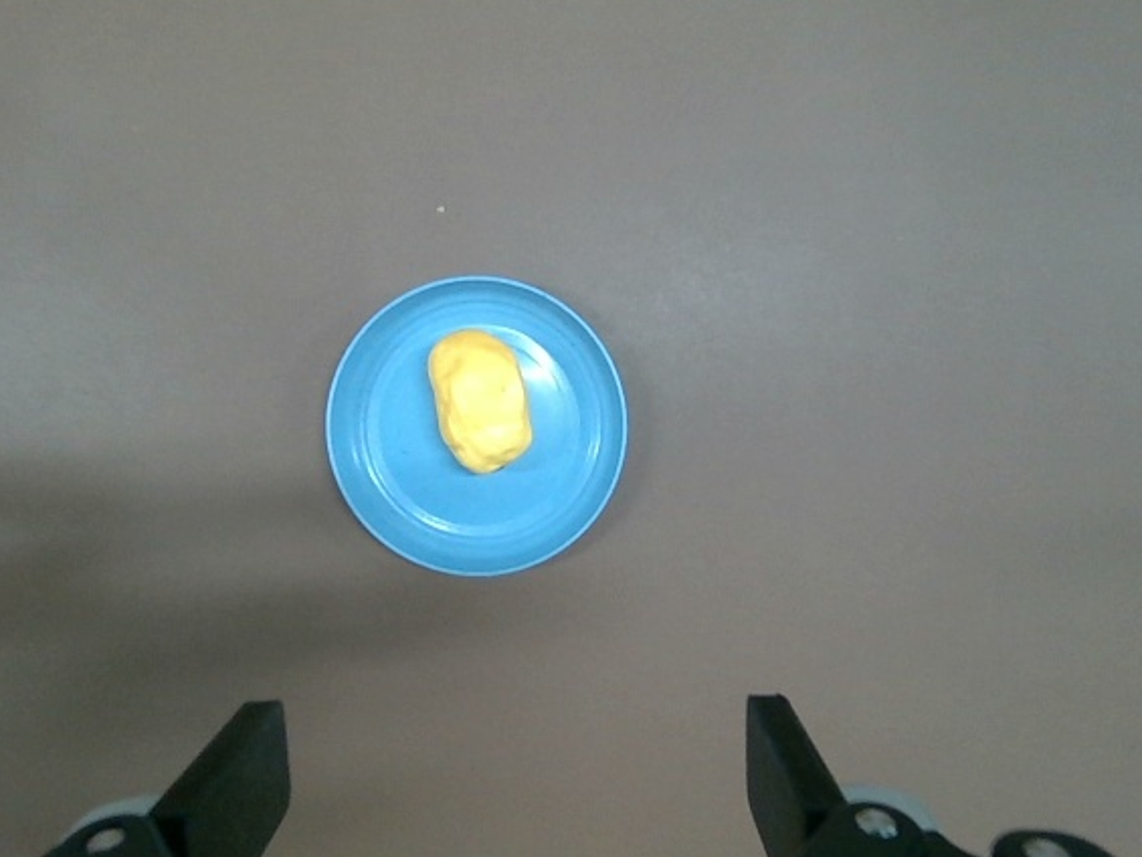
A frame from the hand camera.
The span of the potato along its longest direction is 8.9 cm.
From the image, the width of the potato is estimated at 5.8 cm.
